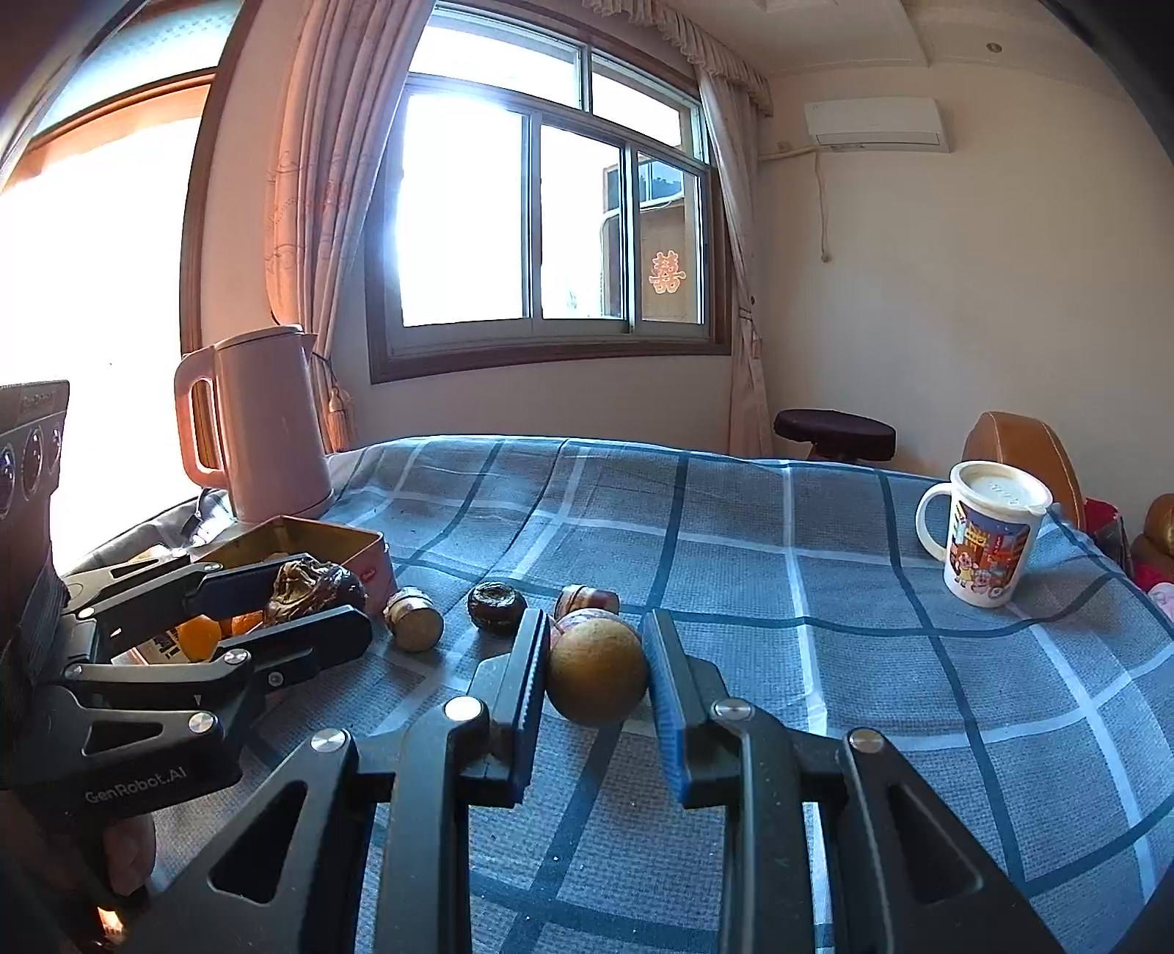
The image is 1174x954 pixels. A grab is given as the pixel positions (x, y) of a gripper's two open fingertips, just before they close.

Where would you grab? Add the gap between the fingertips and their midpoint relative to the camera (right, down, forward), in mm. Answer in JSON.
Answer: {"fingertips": [[373, 638], [457, 618]], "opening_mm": 57, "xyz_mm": [-111, 78, 262]}

